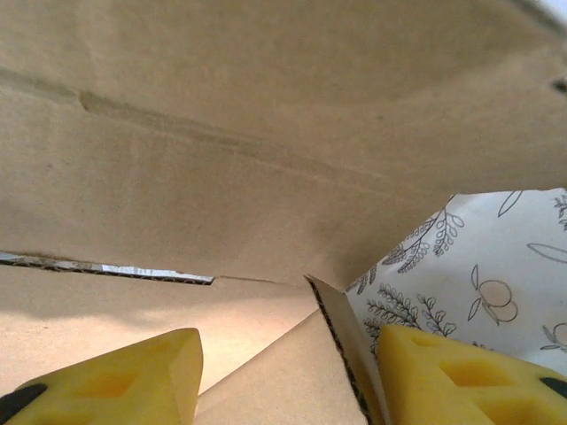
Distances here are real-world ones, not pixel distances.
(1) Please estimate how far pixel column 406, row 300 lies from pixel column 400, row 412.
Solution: ~6.4 centimeters
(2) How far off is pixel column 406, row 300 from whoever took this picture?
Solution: ~13.7 centimeters
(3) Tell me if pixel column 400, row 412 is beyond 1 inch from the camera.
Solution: yes
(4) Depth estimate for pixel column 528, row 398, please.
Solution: ~5.8 centimeters
